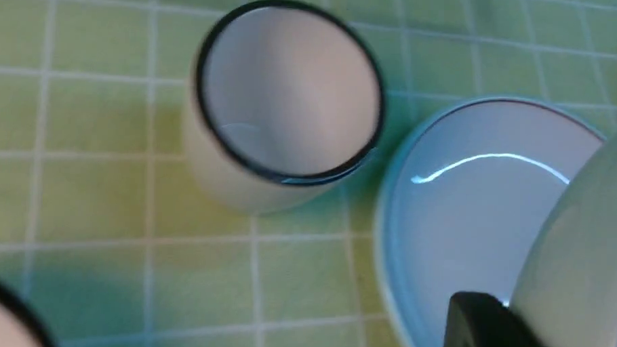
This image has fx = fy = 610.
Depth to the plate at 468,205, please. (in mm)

Estimated at 320 mm.

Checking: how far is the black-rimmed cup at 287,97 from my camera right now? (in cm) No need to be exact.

Close to 26 cm.

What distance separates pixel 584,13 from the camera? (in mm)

I'd say 422 mm.

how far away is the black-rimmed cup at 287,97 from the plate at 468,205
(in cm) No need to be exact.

12 cm or so.

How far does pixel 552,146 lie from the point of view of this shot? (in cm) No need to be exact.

Close to 35 cm.

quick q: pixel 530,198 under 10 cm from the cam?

no

